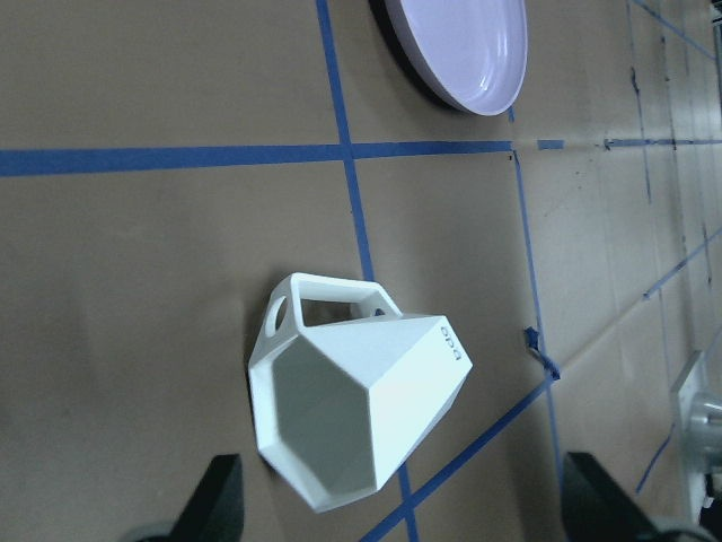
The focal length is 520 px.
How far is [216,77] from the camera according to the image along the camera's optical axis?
26.0cm

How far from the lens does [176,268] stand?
0.238 meters

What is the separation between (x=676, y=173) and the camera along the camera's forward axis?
1048 mm

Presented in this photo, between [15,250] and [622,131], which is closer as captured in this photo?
[15,250]

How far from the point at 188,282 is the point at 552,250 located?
42.4 centimetres

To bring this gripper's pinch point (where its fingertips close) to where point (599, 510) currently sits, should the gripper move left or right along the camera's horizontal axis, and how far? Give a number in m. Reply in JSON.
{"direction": "right", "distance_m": 0.043}

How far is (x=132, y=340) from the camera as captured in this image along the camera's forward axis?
0.723 ft

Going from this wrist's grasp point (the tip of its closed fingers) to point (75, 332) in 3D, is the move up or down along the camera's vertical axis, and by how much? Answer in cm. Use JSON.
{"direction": "up", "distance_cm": 3.4}

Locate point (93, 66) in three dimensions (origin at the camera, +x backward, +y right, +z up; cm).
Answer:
(-21.6, -11.3, 8.5)

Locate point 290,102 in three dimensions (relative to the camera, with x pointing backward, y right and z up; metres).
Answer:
(-0.295, -0.043, 0.095)

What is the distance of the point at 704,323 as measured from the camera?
3.872 ft

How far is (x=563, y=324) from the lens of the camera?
567mm

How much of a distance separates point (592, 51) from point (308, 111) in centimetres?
55.9

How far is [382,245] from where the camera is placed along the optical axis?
0.349 meters

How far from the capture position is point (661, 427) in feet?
2.770

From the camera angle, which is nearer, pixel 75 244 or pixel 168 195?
pixel 75 244

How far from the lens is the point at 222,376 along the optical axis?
9.91 inches

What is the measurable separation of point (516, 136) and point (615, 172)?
0.313 metres

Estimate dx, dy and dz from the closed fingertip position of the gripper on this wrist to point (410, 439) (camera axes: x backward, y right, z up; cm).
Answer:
(-7.9, 0.8, -1.9)

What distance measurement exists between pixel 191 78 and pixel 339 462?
0.633ft

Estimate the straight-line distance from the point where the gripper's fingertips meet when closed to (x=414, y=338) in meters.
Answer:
0.113

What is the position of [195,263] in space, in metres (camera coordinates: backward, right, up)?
(-0.245, -0.080, 0.003)

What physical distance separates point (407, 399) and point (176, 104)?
17.4cm

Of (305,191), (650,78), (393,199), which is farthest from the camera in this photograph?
(650,78)

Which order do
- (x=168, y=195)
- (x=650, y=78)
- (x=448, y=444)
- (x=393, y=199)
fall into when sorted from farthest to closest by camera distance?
(x=650, y=78)
(x=448, y=444)
(x=393, y=199)
(x=168, y=195)

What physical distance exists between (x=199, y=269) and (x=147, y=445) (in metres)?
0.080
